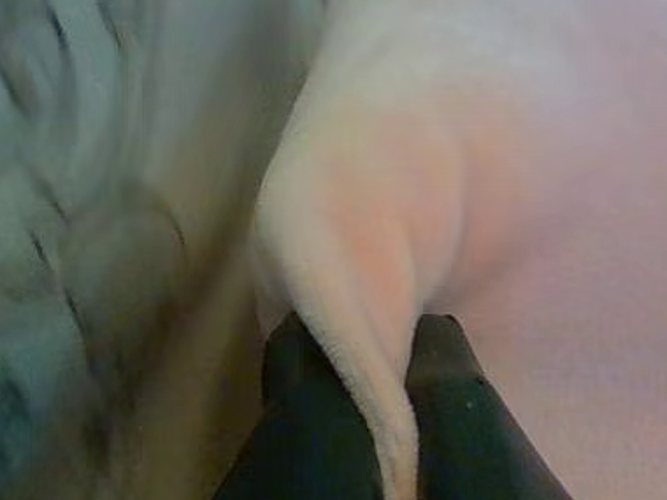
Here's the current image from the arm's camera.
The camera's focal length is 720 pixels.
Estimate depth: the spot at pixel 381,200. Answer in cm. 8.5cm.
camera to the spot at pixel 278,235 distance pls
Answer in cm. 7.9cm.
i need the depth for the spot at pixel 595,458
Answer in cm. 9.1cm.
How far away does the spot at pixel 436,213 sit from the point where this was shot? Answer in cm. 9.2cm.
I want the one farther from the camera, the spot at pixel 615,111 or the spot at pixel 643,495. The spot at pixel 615,111.
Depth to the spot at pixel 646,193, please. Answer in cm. 10.6cm.
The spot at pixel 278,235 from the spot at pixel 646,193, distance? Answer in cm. 5.9cm.
